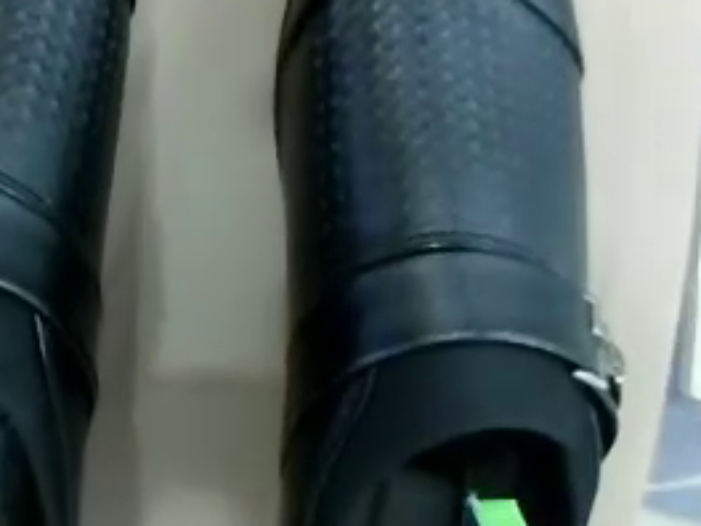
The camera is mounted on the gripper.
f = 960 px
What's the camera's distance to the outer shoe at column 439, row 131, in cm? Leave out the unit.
22.3

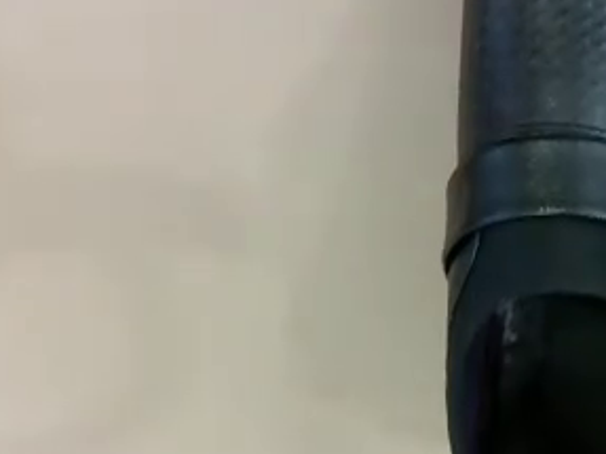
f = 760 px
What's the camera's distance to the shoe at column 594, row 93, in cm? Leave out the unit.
18.8

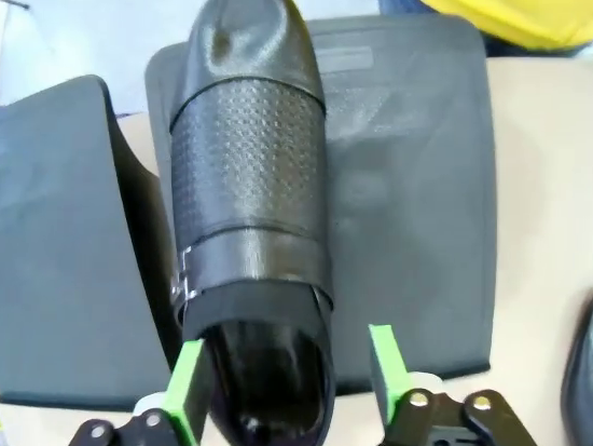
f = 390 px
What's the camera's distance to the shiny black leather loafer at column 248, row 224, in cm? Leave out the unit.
15.6

